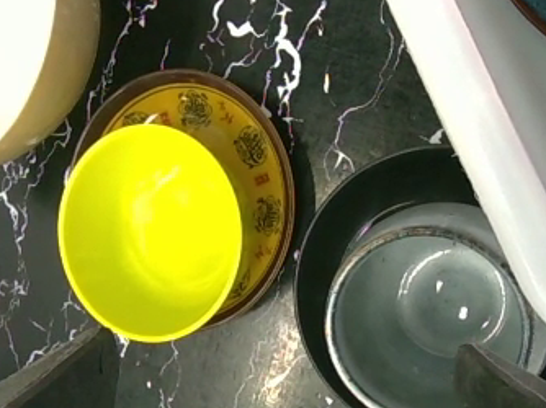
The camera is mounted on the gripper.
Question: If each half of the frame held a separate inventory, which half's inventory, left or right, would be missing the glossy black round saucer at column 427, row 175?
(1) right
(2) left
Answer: 2

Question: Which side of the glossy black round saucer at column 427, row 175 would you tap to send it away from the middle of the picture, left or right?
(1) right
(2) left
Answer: 2

